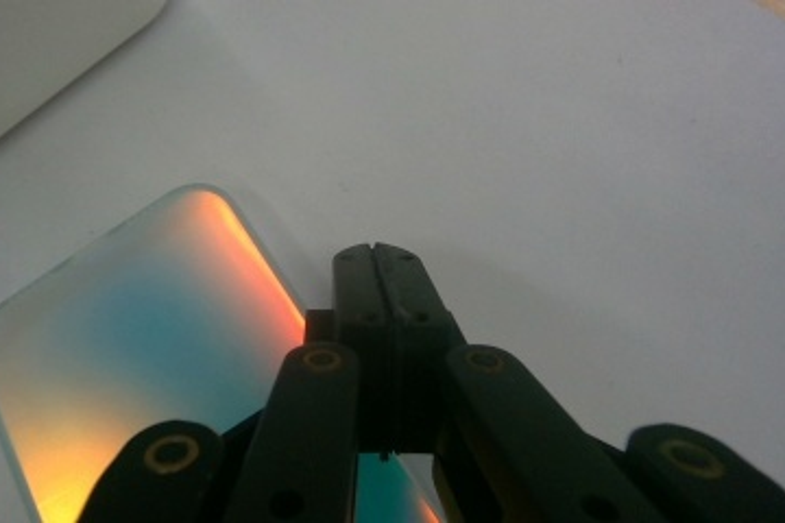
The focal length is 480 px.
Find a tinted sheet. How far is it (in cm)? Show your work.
Location: (138, 349)
Opposite edges: (0, 437), (269, 266)
Span in the image = √((269 - 0)² + (437 - 266)²) = 319 px
True span ≈ 7.6 cm
Depth = focal length × true span / span in the image = 480 × 7.6 / 319 = 11.4 cm
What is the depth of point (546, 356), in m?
0.110
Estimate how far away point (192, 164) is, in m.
0.130
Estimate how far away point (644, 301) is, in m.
0.112
